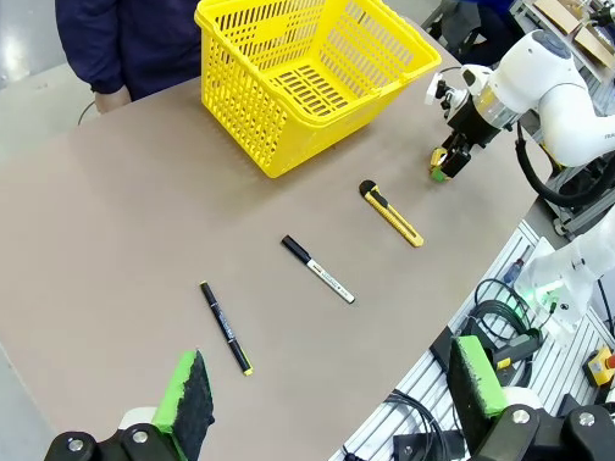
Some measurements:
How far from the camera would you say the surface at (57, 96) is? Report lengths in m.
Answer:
The depth is 1.584 m.
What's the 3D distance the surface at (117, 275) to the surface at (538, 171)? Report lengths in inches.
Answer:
38.3 in
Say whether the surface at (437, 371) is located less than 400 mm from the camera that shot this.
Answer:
no
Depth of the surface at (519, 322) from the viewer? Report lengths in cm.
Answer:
The surface at (519, 322) sits about 90.8 cm away.
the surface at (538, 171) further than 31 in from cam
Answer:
yes
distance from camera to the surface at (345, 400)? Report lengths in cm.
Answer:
56.6 cm, roughly.
